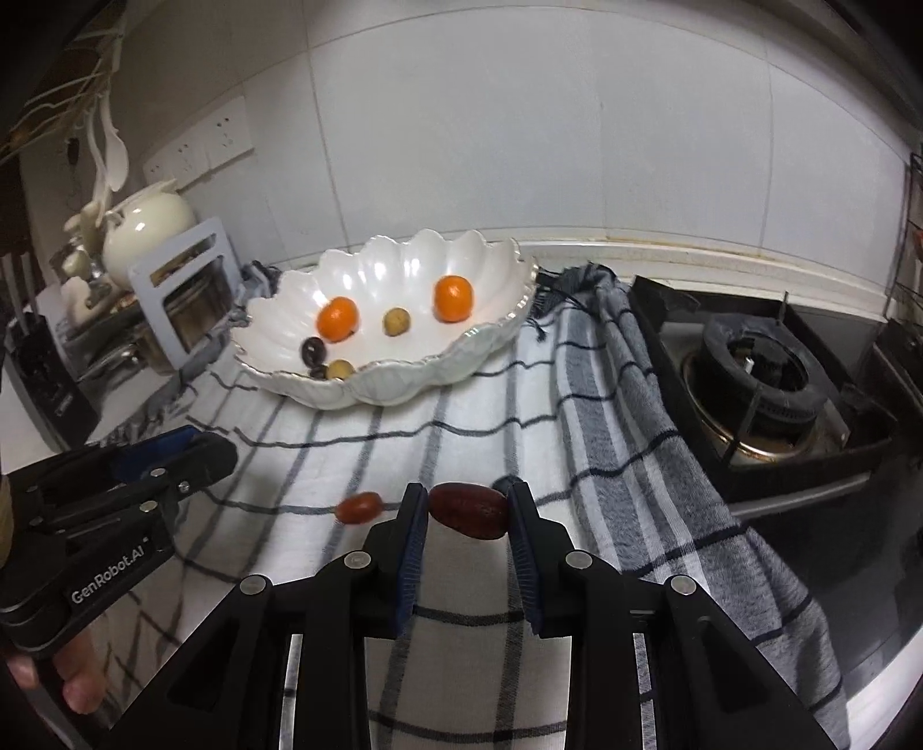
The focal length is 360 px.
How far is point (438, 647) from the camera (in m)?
0.14
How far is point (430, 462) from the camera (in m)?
0.22
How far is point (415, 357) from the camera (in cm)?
30.9
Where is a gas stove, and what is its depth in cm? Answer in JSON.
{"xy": [767, 431], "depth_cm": 17.3}
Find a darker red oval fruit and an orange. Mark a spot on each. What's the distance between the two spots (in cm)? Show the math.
Darker red oval fruit: pixel (476, 511), depth ~ 11.7 cm
Orange: pixel (453, 295), depth ~ 31.9 cm
Offset across the image ~ 13.3 cm
Depth offset = 31.9 - 11.7 = 20.2 cm
Total distance = sqrt(offset across the image**2 + depth offset**2) = sqrt(13.3**2 + 20.2**2) = 24.2 cm
